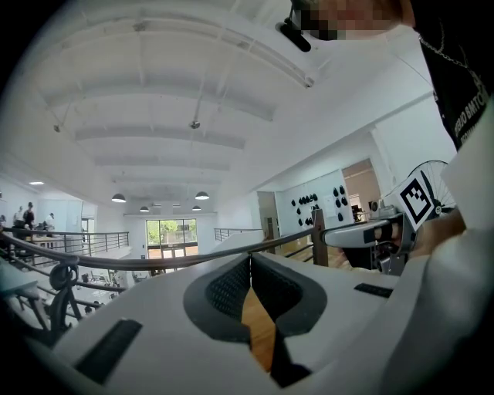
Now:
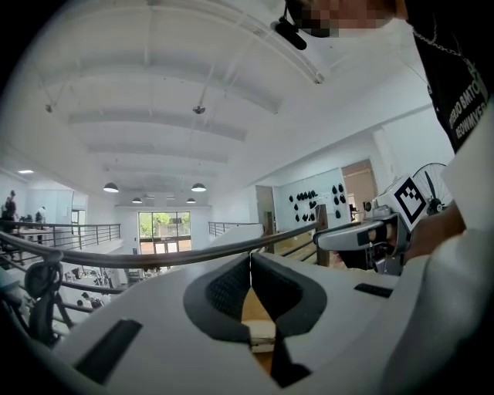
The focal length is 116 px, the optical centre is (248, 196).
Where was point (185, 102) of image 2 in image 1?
[182, 116]
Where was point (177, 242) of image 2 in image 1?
[184, 248]
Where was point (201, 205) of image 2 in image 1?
[207, 212]
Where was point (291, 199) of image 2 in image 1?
[293, 203]
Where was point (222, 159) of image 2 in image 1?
[224, 167]
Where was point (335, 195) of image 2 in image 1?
[336, 198]
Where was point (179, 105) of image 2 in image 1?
[178, 119]
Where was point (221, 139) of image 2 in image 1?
[221, 148]
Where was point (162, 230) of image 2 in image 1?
[170, 237]
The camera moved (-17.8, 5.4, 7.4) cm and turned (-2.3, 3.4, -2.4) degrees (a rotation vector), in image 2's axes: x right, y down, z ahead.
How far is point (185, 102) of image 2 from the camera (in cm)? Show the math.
Same point in image 1: (182, 116)
Lens distortion: too large to triangulate
Depth ≈ 197.4 cm
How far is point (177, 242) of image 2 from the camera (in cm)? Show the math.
Same point in image 1: (184, 248)
Lens distortion: too large to triangulate
Depth ≈ 557.0 cm
